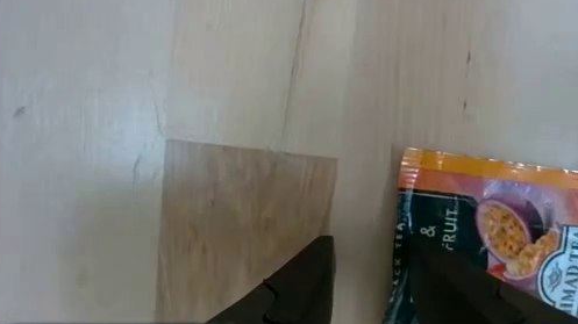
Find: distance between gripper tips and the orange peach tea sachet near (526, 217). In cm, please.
4.7 cm
